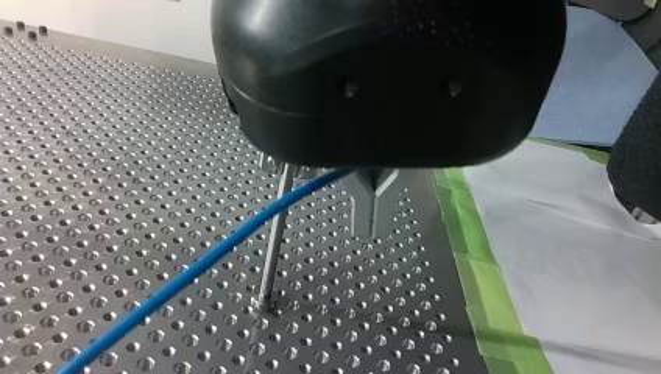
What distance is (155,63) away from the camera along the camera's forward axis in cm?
64.4

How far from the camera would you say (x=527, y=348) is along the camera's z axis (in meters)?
0.343

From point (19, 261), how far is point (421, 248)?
303mm

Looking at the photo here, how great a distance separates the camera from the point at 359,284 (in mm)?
362

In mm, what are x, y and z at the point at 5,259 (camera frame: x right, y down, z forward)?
(-212, 37, 305)

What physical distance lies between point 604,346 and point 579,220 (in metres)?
0.223

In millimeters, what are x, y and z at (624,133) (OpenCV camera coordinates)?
(424, -101, 700)

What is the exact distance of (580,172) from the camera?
2.239ft

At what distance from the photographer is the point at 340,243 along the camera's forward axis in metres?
0.400

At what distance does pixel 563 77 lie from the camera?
2.954ft

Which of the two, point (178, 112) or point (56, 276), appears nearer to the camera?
point (56, 276)

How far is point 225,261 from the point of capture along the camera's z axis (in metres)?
0.350

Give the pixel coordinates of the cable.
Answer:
(194,270)

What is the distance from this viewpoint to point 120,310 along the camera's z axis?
0.958 ft

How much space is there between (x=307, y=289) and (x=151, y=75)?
408mm

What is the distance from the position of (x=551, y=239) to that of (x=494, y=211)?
6.2 cm

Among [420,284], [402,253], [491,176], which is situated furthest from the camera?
[491,176]

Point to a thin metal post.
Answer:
[270,240]

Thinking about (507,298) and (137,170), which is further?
(137,170)
